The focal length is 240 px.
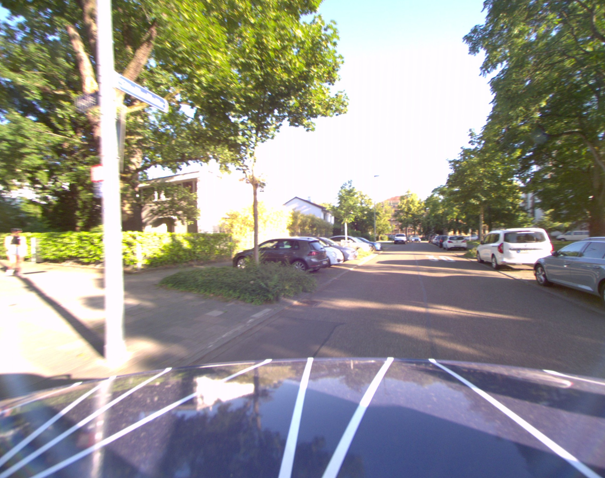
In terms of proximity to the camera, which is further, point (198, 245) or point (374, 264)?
point (374, 264)

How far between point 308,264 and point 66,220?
19071 mm

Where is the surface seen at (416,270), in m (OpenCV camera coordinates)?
(5.27, 1.44, 10.69)

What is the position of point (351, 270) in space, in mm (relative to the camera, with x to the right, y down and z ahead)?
(2342, 1502, 11042)

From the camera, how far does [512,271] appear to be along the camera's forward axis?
9859 millimetres

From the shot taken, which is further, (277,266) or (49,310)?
(277,266)

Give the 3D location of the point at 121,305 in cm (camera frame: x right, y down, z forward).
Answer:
(-430, 158, 578)

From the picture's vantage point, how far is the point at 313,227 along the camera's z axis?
81.9 ft

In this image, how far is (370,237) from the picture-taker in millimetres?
51602

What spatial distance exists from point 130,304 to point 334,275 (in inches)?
269

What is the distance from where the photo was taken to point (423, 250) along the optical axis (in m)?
23.3

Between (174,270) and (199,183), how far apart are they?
8.79 m

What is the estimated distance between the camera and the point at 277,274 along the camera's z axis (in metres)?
7.31

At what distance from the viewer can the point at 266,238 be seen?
16913 millimetres

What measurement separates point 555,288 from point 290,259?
835cm

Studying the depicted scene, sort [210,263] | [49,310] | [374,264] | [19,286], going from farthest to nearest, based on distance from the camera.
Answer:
[374,264] > [210,263] > [19,286] > [49,310]

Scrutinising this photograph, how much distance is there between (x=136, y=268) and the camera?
29.8 feet

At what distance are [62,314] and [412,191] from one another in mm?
83366

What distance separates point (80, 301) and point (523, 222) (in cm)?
5725

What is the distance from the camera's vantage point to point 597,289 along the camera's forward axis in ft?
15.5

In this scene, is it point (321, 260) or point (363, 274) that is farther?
point (363, 274)

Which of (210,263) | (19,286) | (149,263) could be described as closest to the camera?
(19,286)

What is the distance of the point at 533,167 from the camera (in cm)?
2623
